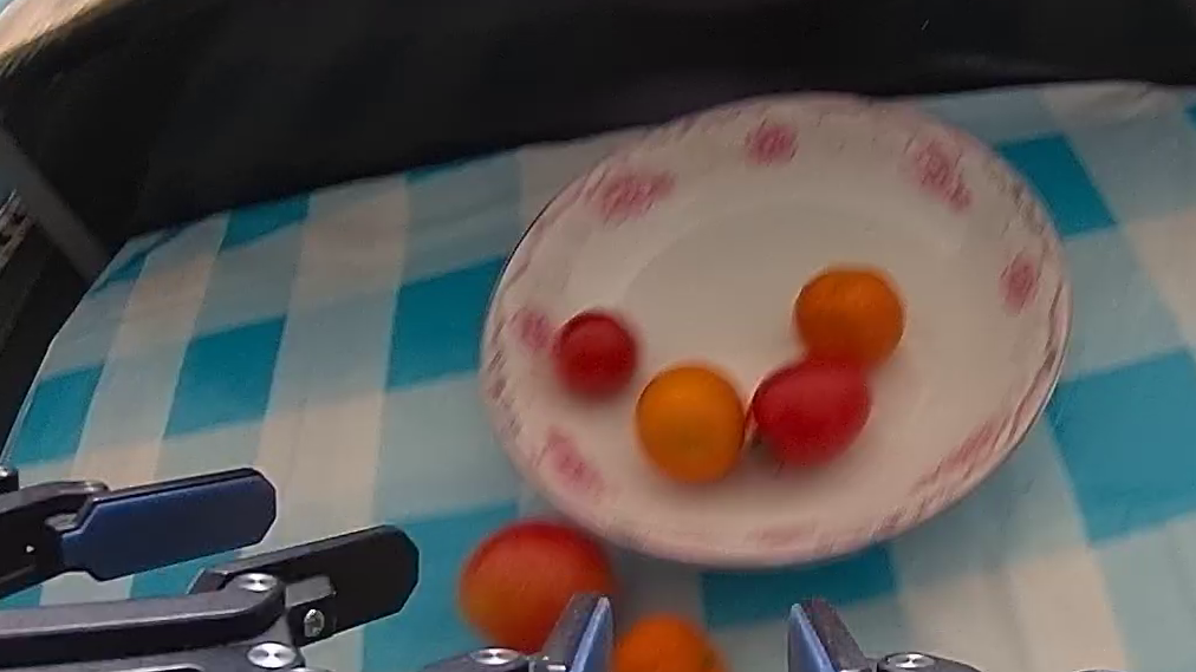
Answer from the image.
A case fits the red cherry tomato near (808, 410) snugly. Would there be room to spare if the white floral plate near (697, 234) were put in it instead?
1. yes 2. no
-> 2
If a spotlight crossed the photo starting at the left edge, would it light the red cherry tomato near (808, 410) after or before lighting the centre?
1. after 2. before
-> 1
